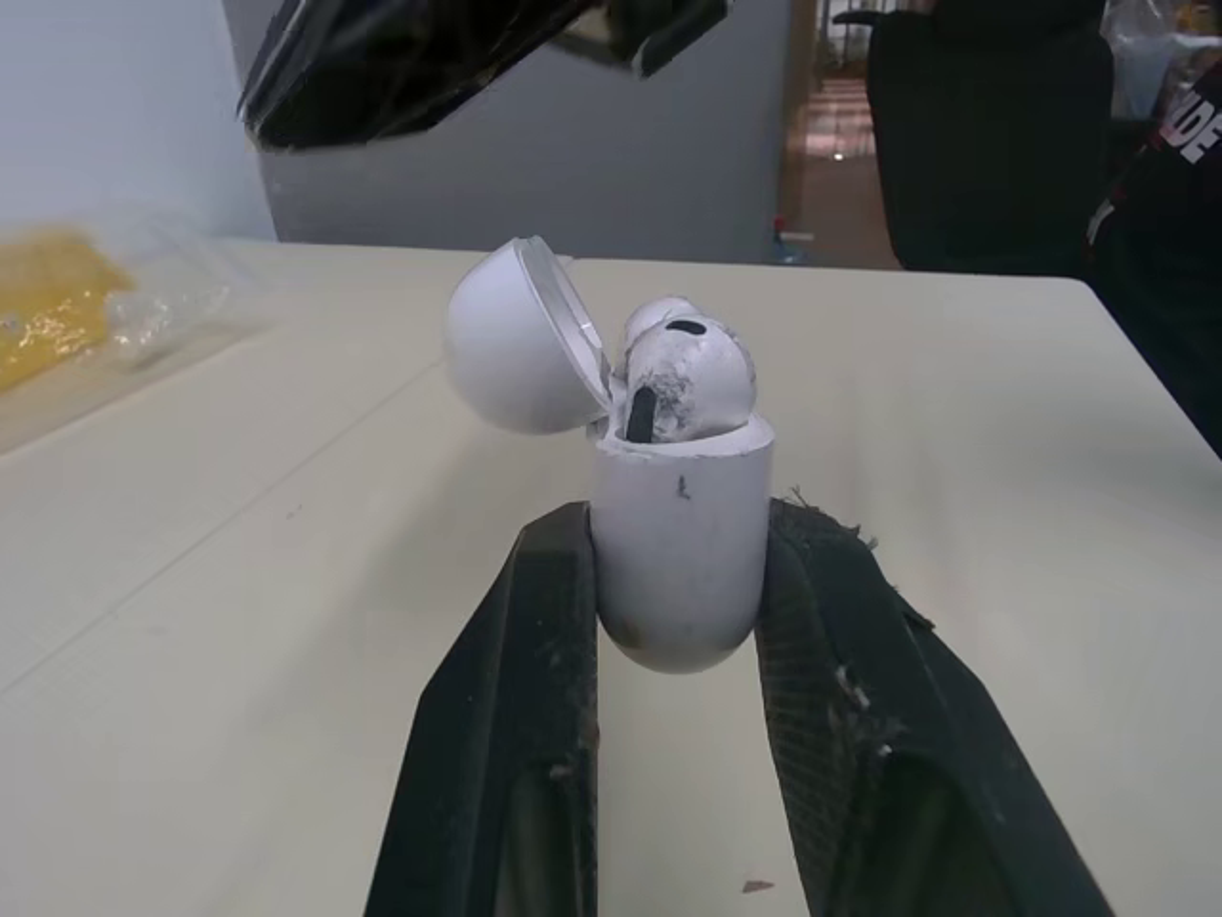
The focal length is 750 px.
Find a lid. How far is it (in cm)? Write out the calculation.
Position in the image: (524, 344)
Endpoints: (478, 263), (562, 431)
Apparent size = sqrt((562 - 478)**2 + (431 - 263)**2) = 188 px
Real size ~ 2.1 cm
Distance = focal length * real size / apparent size = 750 * 2.1 / 188 = 8.4 cm
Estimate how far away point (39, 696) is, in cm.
23.0
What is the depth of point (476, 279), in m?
0.085
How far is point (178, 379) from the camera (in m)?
0.455
